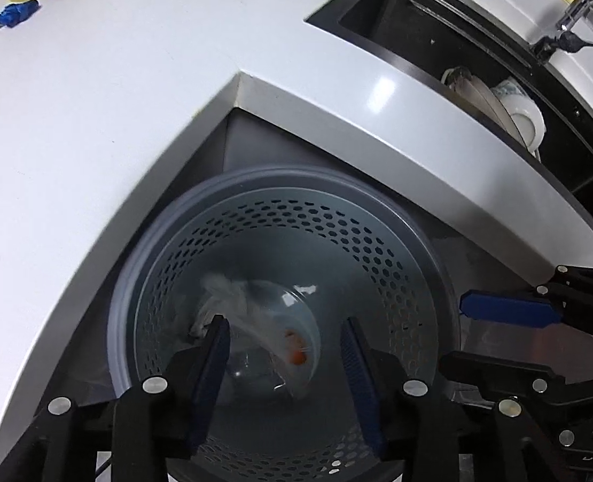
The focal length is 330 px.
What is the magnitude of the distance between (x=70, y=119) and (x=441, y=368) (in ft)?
0.785

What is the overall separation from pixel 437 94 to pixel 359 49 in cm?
7.7

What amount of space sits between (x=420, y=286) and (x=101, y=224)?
0.818ft

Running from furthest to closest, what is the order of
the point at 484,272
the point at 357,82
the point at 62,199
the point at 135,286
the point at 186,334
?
the point at 186,334
the point at 484,272
the point at 357,82
the point at 135,286
the point at 62,199

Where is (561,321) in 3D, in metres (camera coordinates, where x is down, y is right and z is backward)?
(0.043, 0.144, -0.130)

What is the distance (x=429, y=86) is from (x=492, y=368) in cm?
22.8

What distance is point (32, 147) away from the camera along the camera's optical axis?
0.137 metres

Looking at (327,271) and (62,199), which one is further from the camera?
(327,271)

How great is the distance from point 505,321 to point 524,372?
0.166ft

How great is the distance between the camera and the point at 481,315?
16.0cm

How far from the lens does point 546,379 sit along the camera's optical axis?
100 millimetres

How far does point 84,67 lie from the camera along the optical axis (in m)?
0.165

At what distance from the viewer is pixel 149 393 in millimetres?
73

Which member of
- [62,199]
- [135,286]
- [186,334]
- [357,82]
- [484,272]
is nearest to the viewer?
[62,199]

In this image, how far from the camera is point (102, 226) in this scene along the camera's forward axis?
0.444ft

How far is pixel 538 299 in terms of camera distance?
5.45 inches

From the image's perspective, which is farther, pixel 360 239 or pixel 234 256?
pixel 234 256

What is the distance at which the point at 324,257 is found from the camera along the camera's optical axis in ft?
1.187

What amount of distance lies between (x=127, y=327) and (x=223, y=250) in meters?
0.153

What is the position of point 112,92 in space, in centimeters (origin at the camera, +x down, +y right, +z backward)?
(-9.2, -11.2, -16.3)

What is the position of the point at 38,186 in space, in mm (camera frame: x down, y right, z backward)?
(-29, -136, -131)

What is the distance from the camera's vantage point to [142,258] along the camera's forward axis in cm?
19.8
